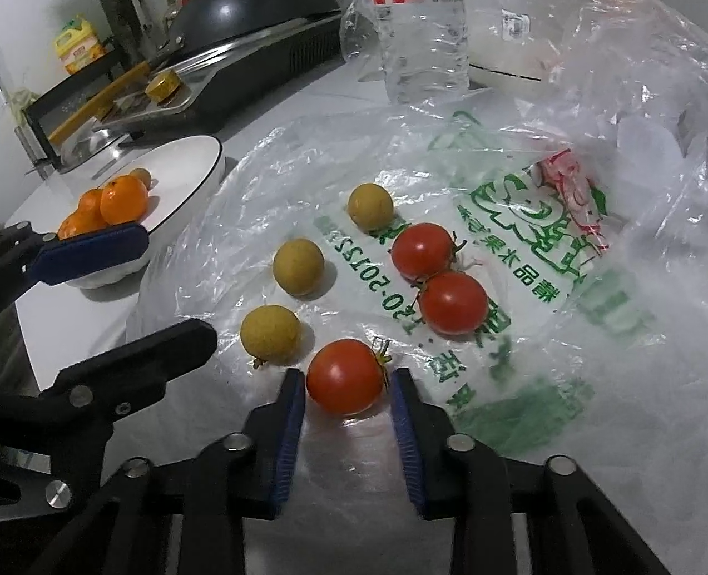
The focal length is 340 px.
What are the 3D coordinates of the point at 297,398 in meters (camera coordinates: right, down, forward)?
(-0.017, 0.035, 0.102)

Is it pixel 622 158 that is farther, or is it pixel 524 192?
pixel 524 192

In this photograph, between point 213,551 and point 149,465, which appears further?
point 149,465

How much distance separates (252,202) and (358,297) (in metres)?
0.078

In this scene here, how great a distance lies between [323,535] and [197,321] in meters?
0.086

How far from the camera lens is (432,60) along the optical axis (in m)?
0.208

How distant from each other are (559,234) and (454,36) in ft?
0.529

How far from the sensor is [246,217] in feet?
0.580

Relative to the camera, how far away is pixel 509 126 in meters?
0.166

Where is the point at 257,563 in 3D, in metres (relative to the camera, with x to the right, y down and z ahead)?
(-0.034, 0.101, 0.091)

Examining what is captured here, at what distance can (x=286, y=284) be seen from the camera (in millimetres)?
158

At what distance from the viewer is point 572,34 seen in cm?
12.8

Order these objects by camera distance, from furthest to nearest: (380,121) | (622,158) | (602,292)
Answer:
(380,121), (602,292), (622,158)

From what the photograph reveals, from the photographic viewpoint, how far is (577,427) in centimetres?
10.2

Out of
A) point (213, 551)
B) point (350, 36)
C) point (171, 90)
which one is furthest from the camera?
point (350, 36)

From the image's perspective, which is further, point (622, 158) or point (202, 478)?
point (622, 158)

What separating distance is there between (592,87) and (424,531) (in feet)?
0.728

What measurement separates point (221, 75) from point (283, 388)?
13.13 inches

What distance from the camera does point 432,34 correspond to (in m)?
0.189

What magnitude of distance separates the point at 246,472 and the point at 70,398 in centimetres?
5.0

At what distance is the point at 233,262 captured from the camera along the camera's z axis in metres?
0.174

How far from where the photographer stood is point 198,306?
168 mm

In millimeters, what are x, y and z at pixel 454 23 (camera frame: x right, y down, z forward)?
(73, -189, 183)
